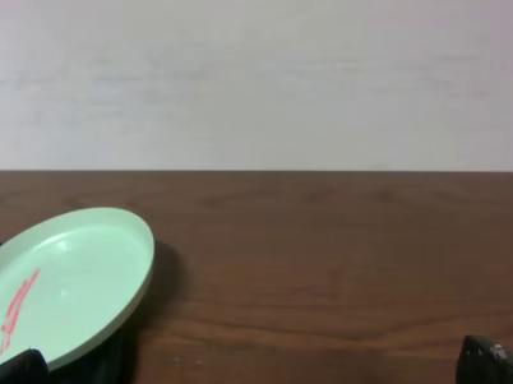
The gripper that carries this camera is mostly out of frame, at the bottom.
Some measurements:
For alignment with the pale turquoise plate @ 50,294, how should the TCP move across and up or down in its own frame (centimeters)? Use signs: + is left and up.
16.9, -13.3
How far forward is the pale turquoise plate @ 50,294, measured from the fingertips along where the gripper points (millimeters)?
232
